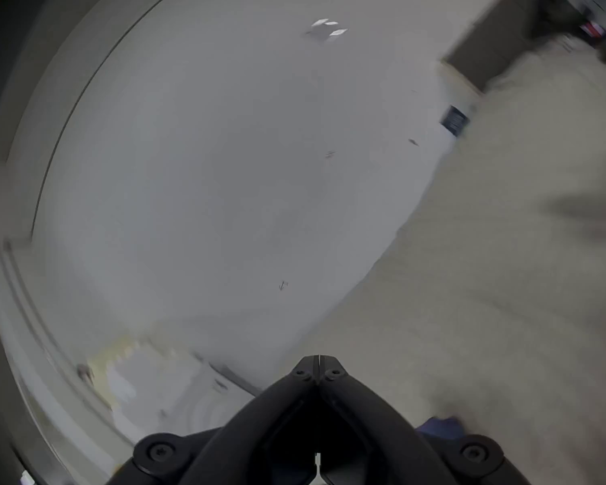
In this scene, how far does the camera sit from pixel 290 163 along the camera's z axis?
40.73 inches

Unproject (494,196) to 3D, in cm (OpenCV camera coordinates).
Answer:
(46.6, -12.3, 42.6)

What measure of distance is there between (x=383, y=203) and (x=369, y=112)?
47.3 centimetres

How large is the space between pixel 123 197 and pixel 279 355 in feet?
4.228

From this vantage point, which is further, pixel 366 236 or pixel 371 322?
pixel 366 236

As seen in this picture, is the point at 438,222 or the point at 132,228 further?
the point at 132,228

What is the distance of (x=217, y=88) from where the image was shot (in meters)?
1.018

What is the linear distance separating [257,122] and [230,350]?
1192 mm

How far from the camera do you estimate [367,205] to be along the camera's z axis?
1.032 meters

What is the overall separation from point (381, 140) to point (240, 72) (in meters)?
0.845

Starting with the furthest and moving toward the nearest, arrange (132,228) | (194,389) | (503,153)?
(132,228) > (194,389) > (503,153)

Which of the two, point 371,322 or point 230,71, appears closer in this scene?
point 371,322

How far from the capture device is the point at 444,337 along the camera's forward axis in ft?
1.075

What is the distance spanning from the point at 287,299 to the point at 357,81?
1175 mm

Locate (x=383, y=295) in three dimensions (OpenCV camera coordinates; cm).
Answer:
(24.4, 16.0, 65.5)

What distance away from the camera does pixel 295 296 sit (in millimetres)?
1083

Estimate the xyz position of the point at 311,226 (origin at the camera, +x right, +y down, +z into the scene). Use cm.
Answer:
(3.9, -7.4, 105.3)

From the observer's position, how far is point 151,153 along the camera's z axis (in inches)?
41.51

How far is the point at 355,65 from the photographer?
976mm

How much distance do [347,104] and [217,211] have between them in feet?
2.711

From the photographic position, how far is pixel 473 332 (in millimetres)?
277

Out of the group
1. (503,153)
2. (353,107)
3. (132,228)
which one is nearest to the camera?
(503,153)

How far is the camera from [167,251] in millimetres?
1097
